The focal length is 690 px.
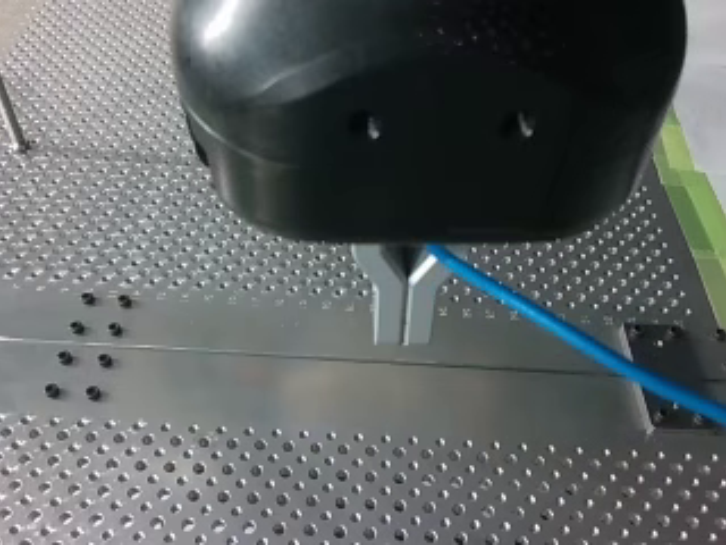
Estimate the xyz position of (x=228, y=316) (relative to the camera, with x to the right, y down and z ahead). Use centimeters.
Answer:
(-11.2, 3.7, 56.7)

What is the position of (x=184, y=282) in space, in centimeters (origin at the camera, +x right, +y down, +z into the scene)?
(-15.3, 0.9, 59.0)

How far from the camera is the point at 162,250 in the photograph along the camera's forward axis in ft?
2.02

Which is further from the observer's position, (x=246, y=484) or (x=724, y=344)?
(x=724, y=344)

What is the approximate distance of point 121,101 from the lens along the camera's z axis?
2.502 ft

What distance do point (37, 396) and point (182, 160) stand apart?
0.946 feet

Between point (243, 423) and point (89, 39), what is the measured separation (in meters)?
0.58

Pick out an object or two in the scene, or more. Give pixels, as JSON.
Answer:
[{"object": "blue cable", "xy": [593, 346]}]

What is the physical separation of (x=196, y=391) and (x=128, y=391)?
51 mm

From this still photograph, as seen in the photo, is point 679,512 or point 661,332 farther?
point 661,332

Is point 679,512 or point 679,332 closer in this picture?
point 679,512

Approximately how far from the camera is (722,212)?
0.69 metres

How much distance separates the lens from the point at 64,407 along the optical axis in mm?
501

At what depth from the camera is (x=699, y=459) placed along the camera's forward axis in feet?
1.65

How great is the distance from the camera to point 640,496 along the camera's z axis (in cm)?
48.1

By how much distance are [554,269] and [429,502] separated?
0.26 meters

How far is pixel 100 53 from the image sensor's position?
824 mm

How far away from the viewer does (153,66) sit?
81.3cm
